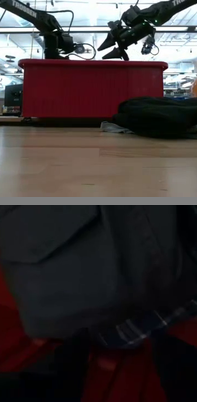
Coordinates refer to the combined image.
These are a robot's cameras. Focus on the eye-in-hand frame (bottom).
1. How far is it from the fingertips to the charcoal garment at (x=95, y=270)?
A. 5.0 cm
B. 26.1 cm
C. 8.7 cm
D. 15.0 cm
A
